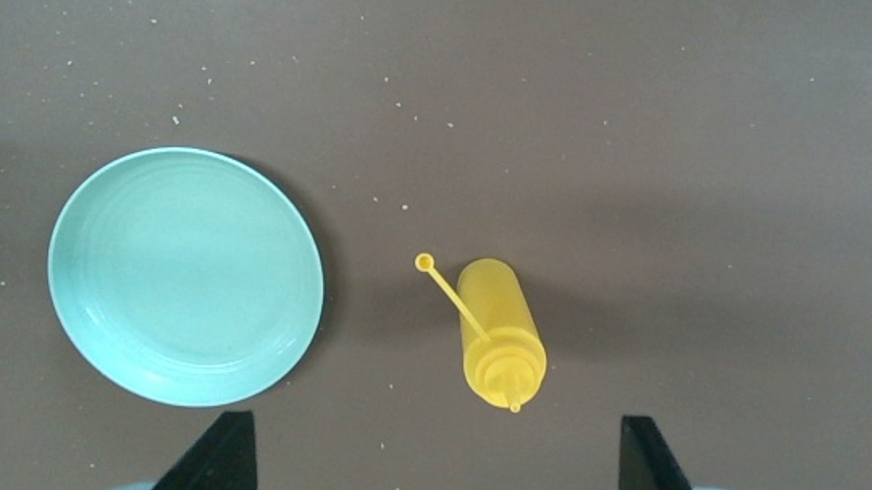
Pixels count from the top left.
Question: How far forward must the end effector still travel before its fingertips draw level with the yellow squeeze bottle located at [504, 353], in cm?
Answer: Roughly 17.5 centimetres.

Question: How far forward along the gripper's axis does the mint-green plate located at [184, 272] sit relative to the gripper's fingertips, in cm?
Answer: Roughly 31.0 centimetres.

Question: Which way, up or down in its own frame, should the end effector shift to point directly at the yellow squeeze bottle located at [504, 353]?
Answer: Down.

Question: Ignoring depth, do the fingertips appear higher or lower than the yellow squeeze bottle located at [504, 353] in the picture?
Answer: Lower.

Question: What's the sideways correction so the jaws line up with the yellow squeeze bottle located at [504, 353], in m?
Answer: 0.023 metres to the right.

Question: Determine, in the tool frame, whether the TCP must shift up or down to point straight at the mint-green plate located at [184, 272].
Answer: Down.

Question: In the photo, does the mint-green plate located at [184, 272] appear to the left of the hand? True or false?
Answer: True.

